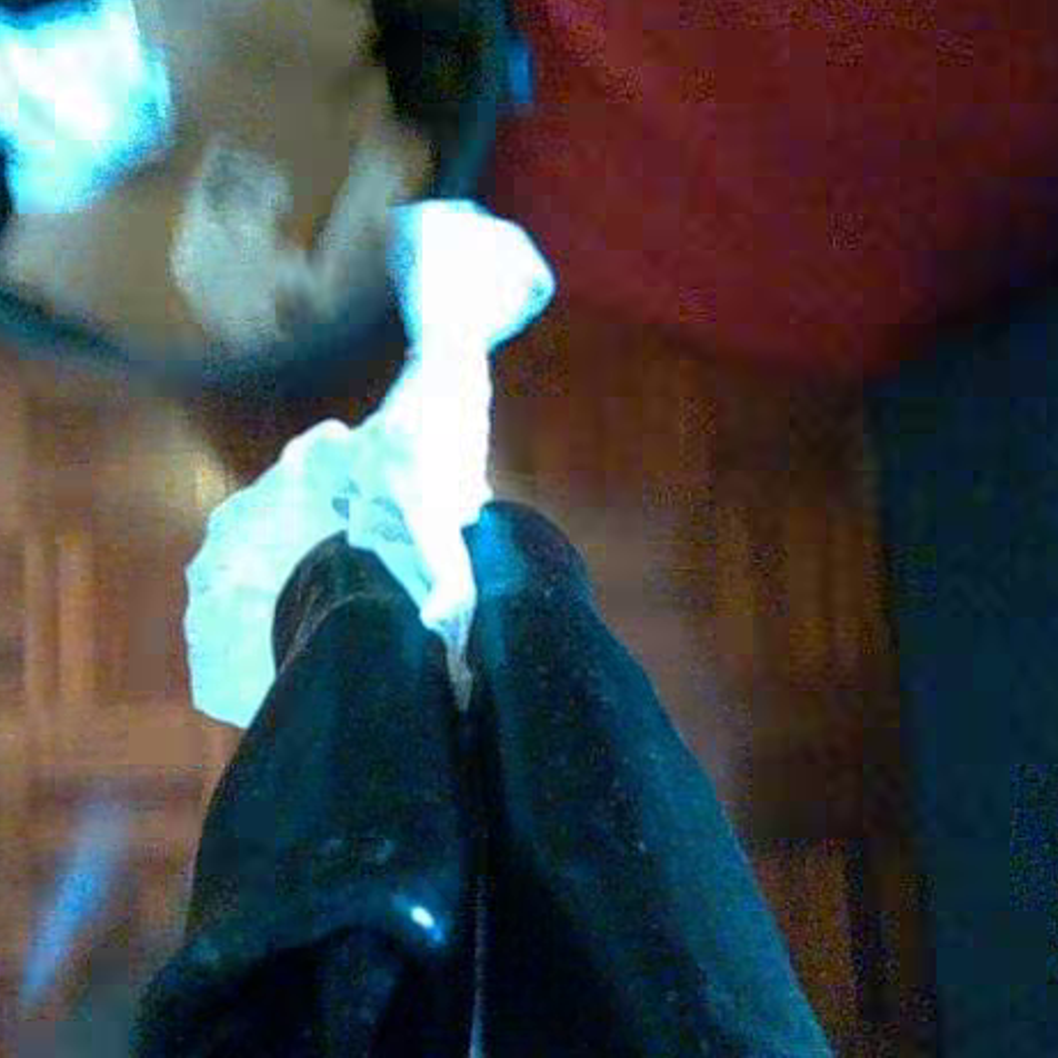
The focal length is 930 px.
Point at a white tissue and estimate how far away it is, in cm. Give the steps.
Location: (72, 92)
Edges: (45, 8), (107, 186)
Span in the image = √((107 - 45)² + (186 - 8)²) = 188 px
Real span ≈ 9.5 cm
Depth = focal length × real span / span in the image = 930 × 9.5 / 188 = 47.0 cm
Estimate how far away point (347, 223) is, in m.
0.464
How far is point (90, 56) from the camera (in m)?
0.460
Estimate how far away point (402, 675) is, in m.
0.065
